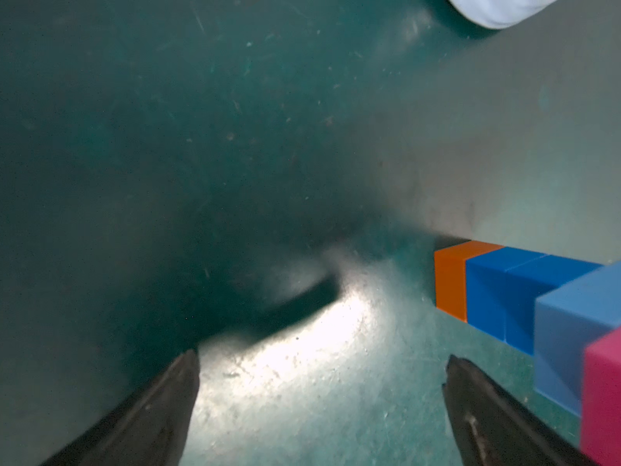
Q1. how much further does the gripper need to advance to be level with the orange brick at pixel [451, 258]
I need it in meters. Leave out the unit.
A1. 0.047

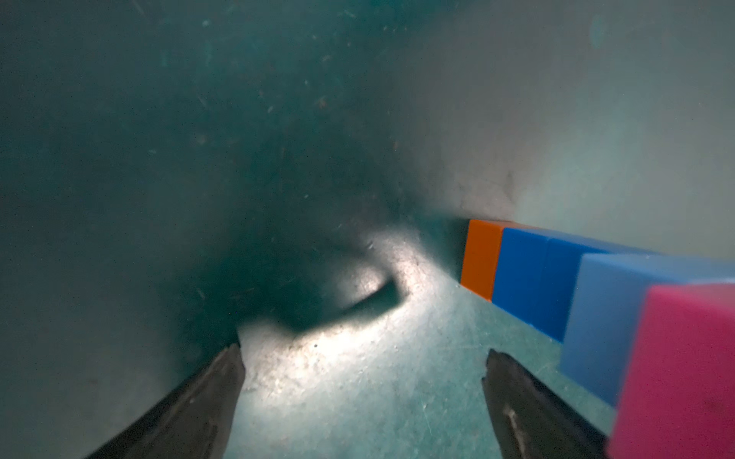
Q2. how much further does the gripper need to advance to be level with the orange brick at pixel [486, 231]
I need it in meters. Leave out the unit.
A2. 0.036

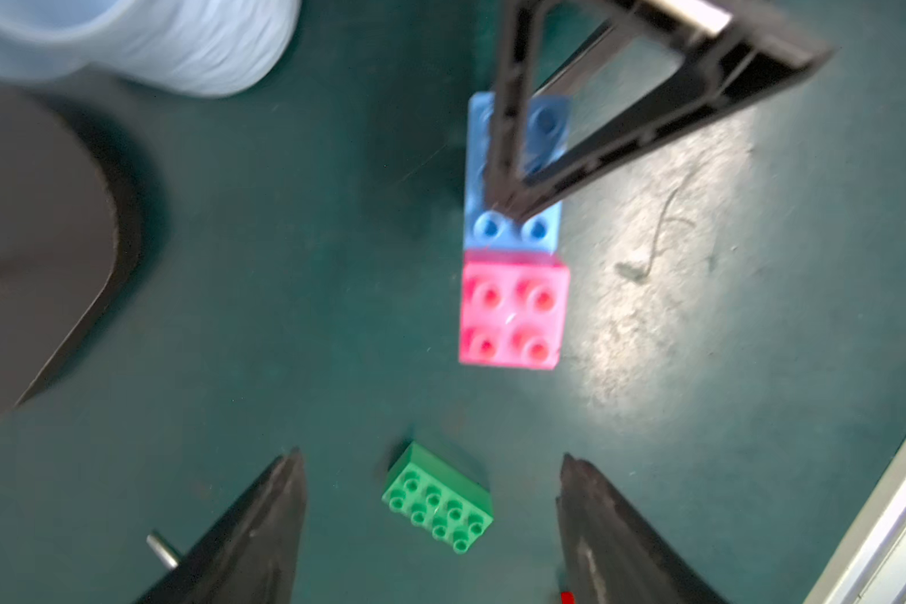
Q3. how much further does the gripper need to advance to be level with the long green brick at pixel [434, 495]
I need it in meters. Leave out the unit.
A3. 0.088

